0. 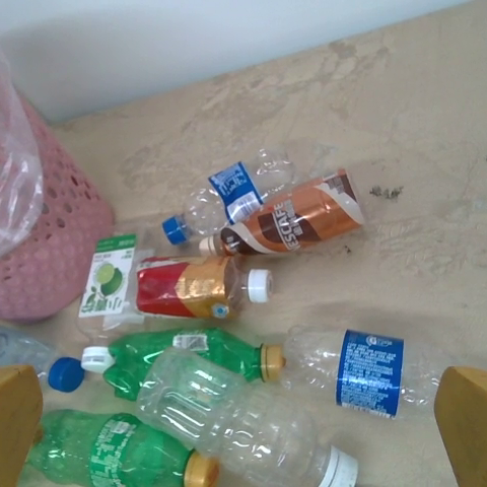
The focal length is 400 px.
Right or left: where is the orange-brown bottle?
Right.
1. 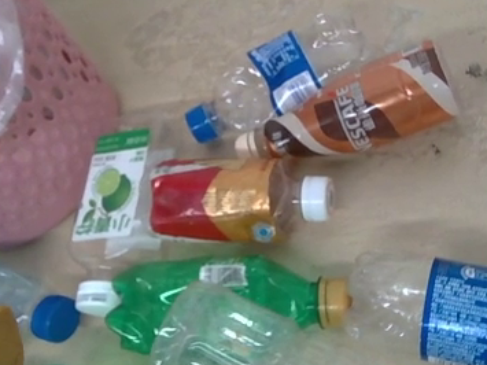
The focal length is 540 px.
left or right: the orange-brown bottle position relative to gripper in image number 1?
Right.
